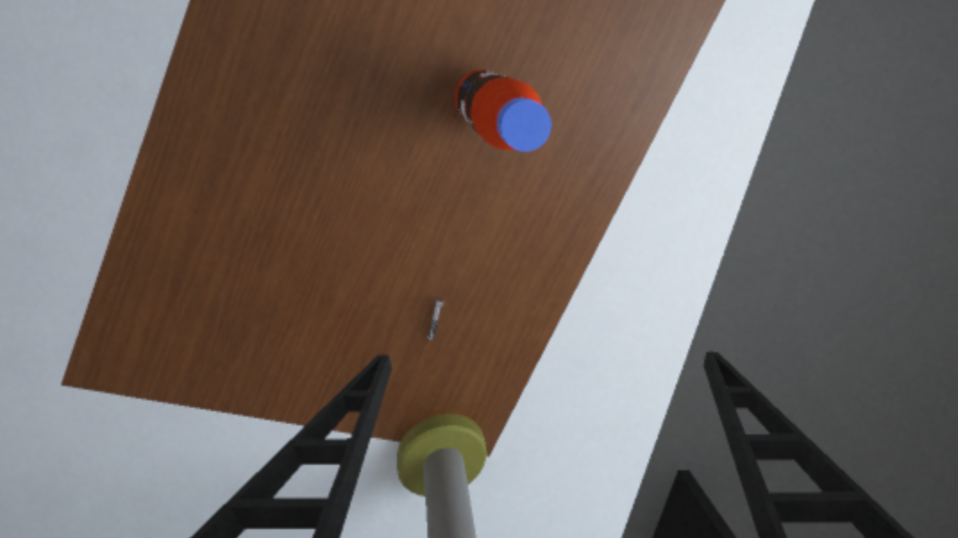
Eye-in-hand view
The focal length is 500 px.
To grasp the bolt at pixel column 438, row 306, the jaws have to slide left.
To grasp the bottle at pixel column 513, row 120, the jaws have to slide left.
Measured along the approach axis, the fingertips are short of the bottle at pixel column 513, row 120 by 18.2 centimetres.
